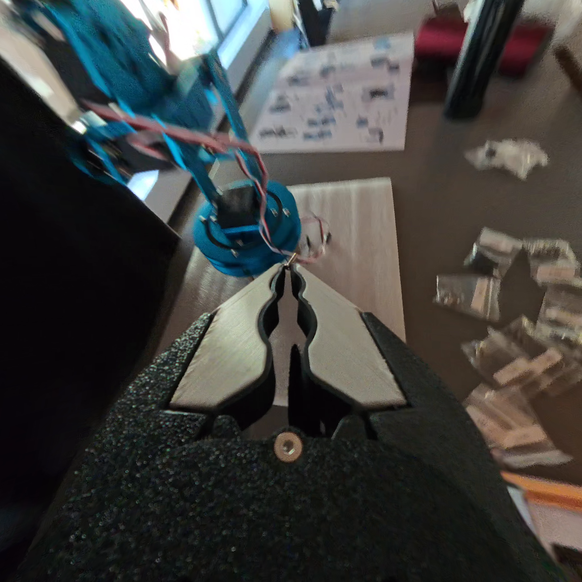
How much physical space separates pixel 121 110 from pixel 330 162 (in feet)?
1.18

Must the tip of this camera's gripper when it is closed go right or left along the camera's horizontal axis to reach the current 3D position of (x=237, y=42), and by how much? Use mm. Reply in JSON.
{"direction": "left", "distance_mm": 663}

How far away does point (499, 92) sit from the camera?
407 millimetres

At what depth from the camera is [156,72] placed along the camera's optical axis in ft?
0.41

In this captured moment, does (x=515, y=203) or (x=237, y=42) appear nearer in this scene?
(x=515, y=203)

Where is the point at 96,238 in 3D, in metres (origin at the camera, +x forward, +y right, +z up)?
(0.270, -0.215, 0.058)

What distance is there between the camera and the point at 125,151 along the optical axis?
117 mm

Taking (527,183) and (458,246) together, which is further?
(527,183)

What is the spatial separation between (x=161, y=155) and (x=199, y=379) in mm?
111

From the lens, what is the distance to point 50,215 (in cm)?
23.1

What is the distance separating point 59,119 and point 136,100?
24.2cm

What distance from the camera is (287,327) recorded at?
0.28 m

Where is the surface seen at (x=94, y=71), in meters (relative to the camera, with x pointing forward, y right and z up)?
(0.092, -0.074, 0.083)

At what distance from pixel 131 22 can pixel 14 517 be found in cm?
37.8

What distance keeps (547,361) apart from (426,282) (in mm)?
120

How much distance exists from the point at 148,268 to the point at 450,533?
0.38m

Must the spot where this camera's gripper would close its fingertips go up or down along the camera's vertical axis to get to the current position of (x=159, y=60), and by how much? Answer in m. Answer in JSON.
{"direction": "up", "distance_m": 0.104}

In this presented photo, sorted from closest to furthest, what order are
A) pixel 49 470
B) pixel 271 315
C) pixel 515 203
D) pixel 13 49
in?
pixel 271 315 < pixel 49 470 < pixel 515 203 < pixel 13 49

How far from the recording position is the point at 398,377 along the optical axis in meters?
0.07

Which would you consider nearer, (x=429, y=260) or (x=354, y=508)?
(x=354, y=508)

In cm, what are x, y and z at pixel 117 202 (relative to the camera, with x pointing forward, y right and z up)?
(29.5, -21.0, 10.7)

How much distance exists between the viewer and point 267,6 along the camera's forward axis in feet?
11.72

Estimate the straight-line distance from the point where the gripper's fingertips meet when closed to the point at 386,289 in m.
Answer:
0.17

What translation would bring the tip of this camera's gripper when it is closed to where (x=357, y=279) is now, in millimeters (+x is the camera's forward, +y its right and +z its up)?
(138, 80, -2)

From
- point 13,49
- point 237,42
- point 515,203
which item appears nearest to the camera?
point 515,203

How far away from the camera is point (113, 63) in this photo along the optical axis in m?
0.10

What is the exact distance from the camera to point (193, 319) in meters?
0.31
